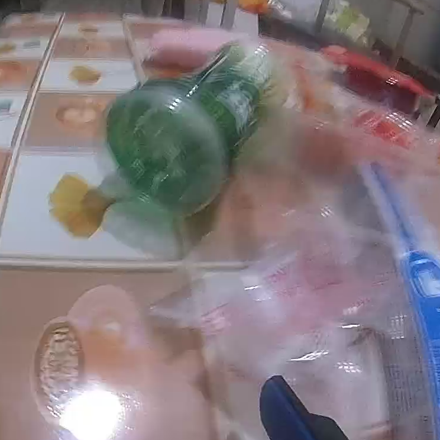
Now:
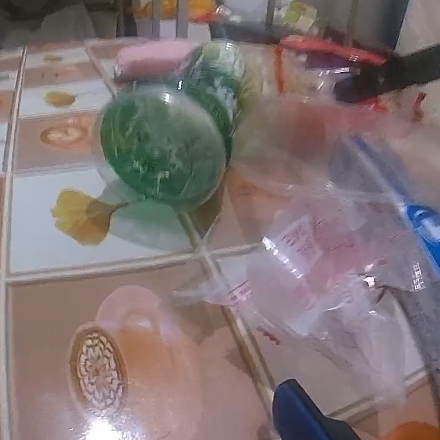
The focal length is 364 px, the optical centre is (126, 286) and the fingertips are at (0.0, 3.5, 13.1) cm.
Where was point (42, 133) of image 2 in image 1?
[59, 110]
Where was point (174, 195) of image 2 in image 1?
[170, 198]
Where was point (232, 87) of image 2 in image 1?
[251, 93]
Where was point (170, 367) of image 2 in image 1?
[128, 376]
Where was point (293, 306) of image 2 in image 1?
[265, 342]
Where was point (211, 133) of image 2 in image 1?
[212, 144]
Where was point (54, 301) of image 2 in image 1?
[32, 290]
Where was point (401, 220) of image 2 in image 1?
[396, 268]
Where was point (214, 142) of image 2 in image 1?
[214, 154]
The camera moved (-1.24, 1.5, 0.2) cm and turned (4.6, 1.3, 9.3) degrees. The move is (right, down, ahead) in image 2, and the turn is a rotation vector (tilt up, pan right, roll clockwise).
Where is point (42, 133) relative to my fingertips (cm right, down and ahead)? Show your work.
Same point in image 1: (59, 110)
Lens distortion: too large to triangulate
Depth by eye ≈ 26.6 cm
Right of the camera ≈ -6.7 cm
Down from the camera ≈ -12.1 cm
From the fingertips = (right, down, depth) − fingertips = (-6.7, -12.1, 26.6) − (0.0, 3.5, 13.1) = (-6.7, -15.6, 13.5) cm
Would the fingertips close on that exact spot? no
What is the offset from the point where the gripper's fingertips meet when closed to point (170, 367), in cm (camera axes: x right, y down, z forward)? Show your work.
Same point in image 1: (128, 376)
Lens distortion: small
Corrected for the turn = (128, 376) rotated by (-4.6, -1.3, -9.3) degrees = (137, 407)
Disparity in y = 407 − 367 = 40 px
Pixels from centre = 407 − 286 = 121 px
Depth = (focal length × move down − pixels from centre × move ahead) ÷ disparity = (364 × 1.5 − 121 × 0.2) ÷ 40 = (546 − 24.2) ÷ 40 = 521.8 ÷ 40 = 13.0 cm
Right of the camera = (x − centre x) × depth ÷ focal length = (170 − 126) × 13.0 ÷ 364 = 1.6 cm
Down from the camera = (y − centre y) × depth ÷ focal length = (367 − 286) × 13.0 ÷ 364 = 2.9 cm
From the fingertips = (right, down, depth) − fingertips = (1.6, 2.9, 13.0) − (0.0, 3.5, 13.1) = (1.6, -0.6, -0.1) cm
Would the fingertips close on that exact spot? yes
